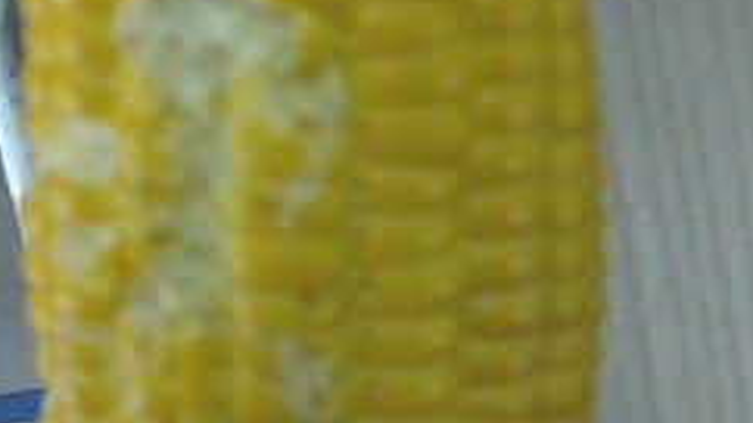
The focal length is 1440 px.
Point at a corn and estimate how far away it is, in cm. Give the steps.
Location: (312, 209)
Opposite edges: (26, 56), (587, 49)
Span in pixels = √((587 − 26)² + (56 − 49)²) = 561 px
True span ≈ 4.4 cm
Distance from the camera = focal length × true span / span in pixels = 1440 × 4.4 / 561 = 11.3 cm
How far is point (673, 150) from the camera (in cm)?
29.6
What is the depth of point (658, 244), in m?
0.300
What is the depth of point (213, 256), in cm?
10.7
